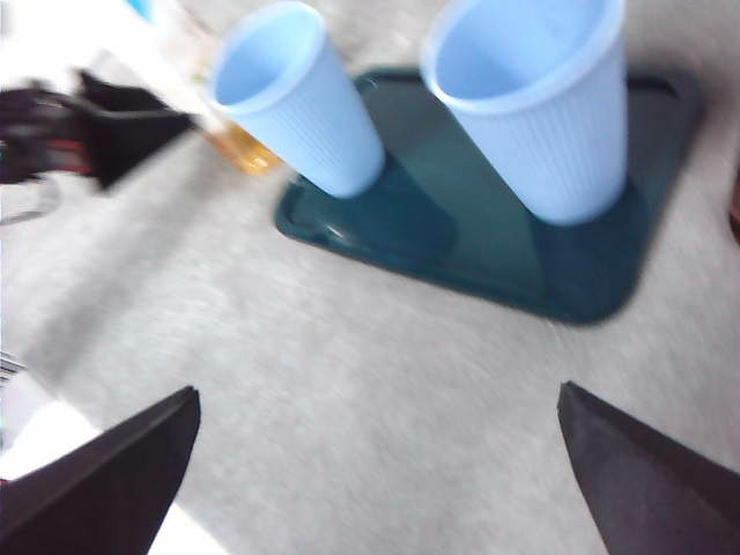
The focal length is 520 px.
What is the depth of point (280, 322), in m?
0.366
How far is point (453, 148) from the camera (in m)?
0.359
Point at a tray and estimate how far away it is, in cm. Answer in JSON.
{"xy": [441, 220], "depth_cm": 33.7}
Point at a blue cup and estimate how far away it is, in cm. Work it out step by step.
Pixel: (283, 112)
Edge pixels: (270, 148), (339, 59)
Size in the image = √((339 - 270)² + (148 - 59)²) = 113 px
True size ≈ 7.0 cm
Depth = focal length × true size / size in the image = 520 × 7.0 / 113 = 32.2 cm
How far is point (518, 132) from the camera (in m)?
0.224
